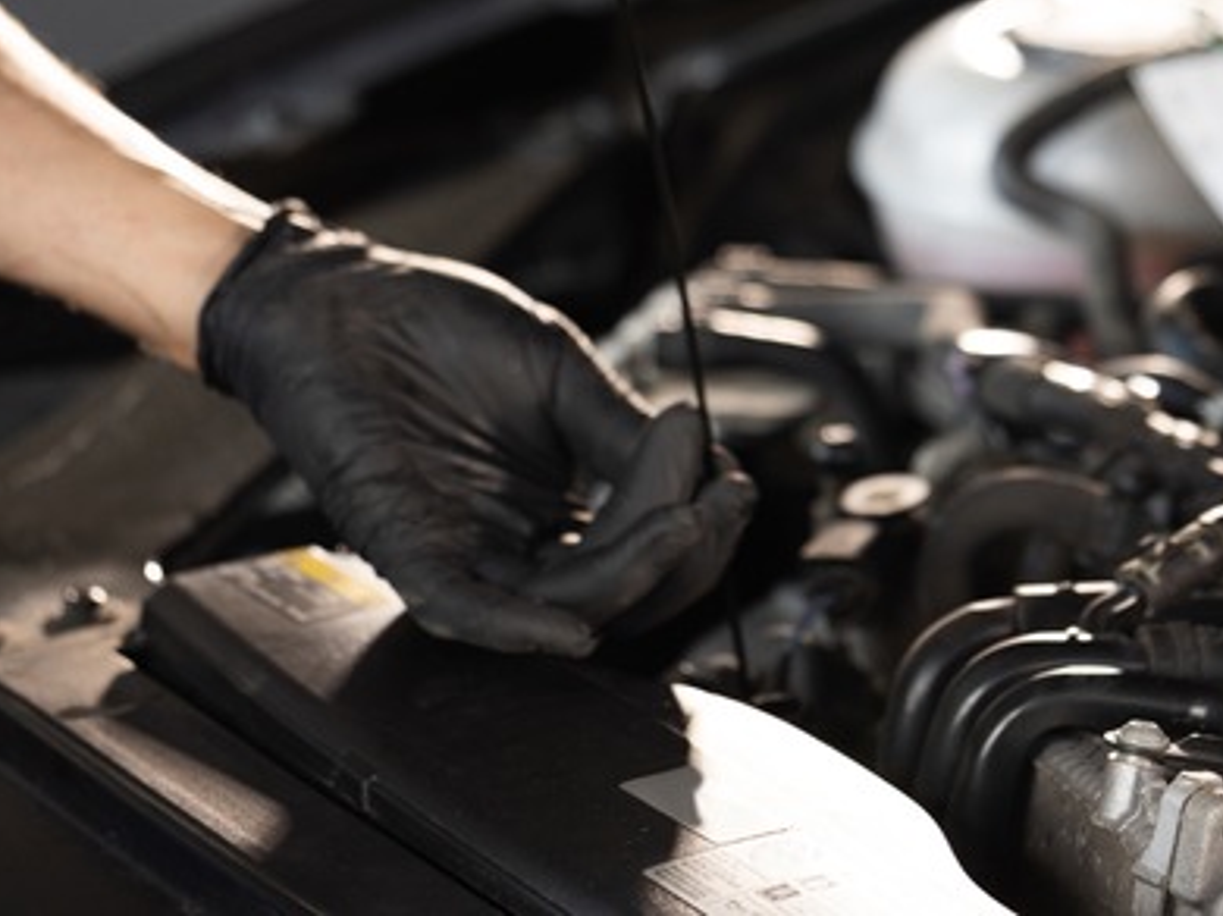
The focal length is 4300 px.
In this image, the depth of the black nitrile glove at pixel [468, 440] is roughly 1.53 m.
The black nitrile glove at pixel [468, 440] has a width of 0.11 m.
